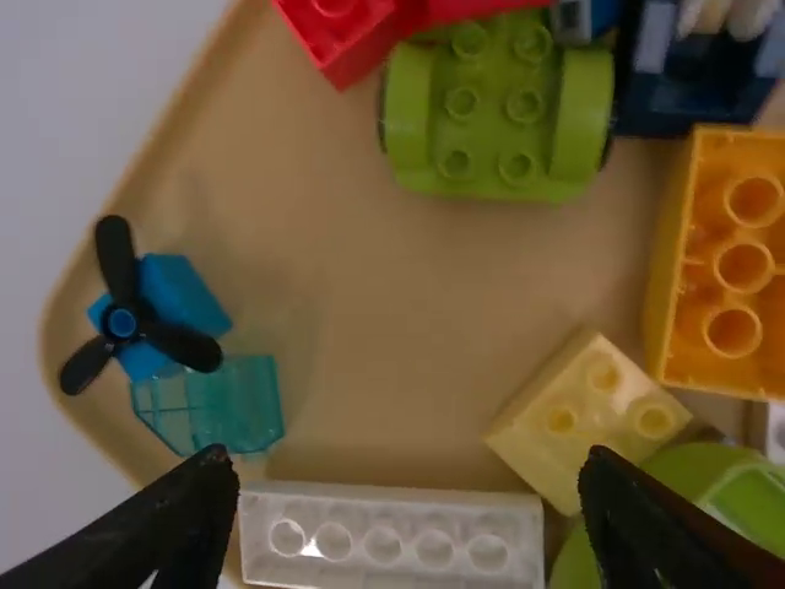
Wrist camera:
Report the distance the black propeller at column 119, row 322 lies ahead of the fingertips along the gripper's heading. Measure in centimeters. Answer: Looks like 6.2 cm.
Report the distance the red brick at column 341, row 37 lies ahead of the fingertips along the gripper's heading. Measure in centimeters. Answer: Looks like 9.0 cm.
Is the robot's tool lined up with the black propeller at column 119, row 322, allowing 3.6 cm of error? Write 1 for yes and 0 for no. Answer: 0
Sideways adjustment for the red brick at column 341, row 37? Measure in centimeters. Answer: Maybe 1.9 cm to the left.
